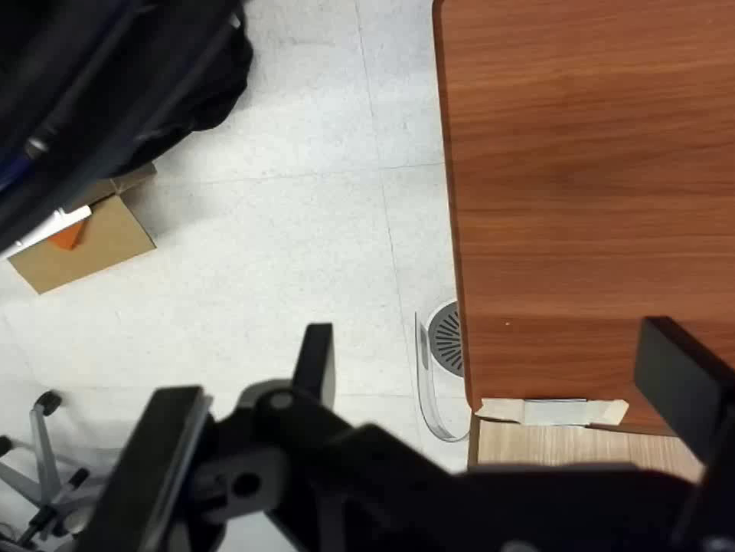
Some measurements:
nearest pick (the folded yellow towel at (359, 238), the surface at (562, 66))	folded yellow towel not found
